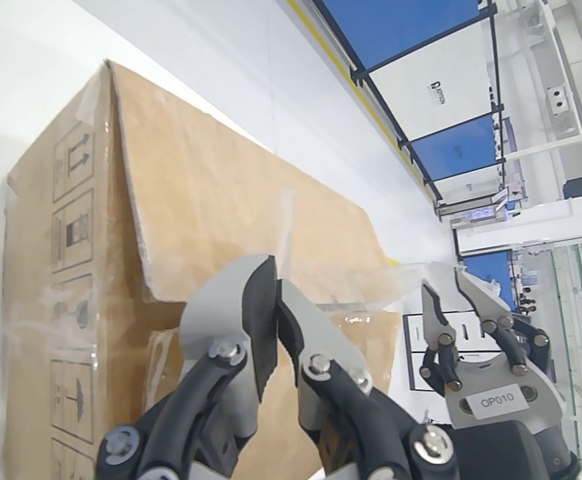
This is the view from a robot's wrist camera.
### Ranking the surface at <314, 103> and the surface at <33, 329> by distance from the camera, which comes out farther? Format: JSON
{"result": "surface at <314, 103>"}

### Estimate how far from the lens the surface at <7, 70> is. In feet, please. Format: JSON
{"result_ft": 0.8}

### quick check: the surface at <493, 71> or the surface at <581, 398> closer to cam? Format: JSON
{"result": "surface at <493, 71>"}

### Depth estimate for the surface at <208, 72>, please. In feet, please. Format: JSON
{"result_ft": 4.7}

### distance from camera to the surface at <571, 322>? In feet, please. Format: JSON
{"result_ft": 17.3}

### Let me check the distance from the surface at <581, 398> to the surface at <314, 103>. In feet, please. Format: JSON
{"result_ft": 21.4}

